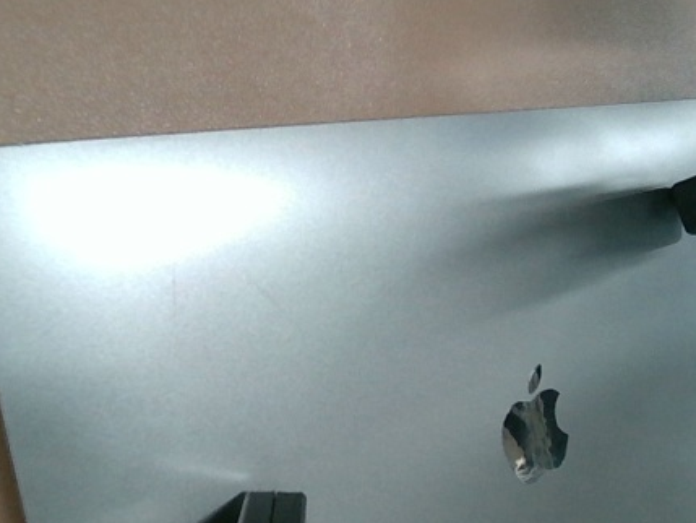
pixel [541, 382] vs pixel [55, 416] farther	pixel [541, 382]
lid position in the image	[326, 335]
more remote of the logo and pixel [169, 133]	logo
pixel [138, 361] depth (from camera) (meters)	0.14
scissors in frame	no
